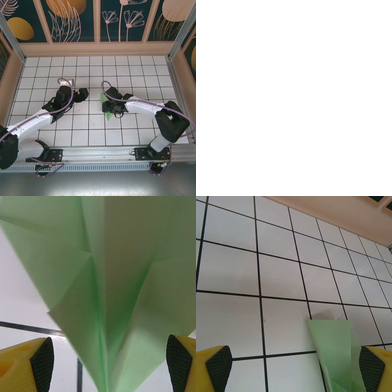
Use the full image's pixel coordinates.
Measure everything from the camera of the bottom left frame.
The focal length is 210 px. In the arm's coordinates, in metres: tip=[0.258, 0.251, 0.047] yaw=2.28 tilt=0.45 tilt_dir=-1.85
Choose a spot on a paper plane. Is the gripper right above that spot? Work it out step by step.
Paper plane: at (116, 248)
Going straight down, the gripper lands at: (120, 328)
Gap right in the picture ≈ -0.003 m
Gap up in the picture ≈ 0.045 m
Picture right, in the arm's axes = (cos(yaw), sin(yaw)) = (cos(2.28), sin(2.28)) = (-0.651, 0.759)
Picture up, in the arm's axes = (-sin(yaw), cos(yaw)) = (-0.759, -0.651)
Move = gap right × picture right + gap up × picture up = -0.003 × (-0.651, 0.759) + 0.045 × (-0.759, -0.651) = (-0.032, -0.032) m
New position = tip + move = (0.258, 0.251) + (-0.032, -0.032) = (0.226, 0.219) m
Distance to move = √((-0.032)² + (-0.032)²) = 0.045 m
Lined up (within 0.02 m)? 0.045 ≥ 0.02, so no
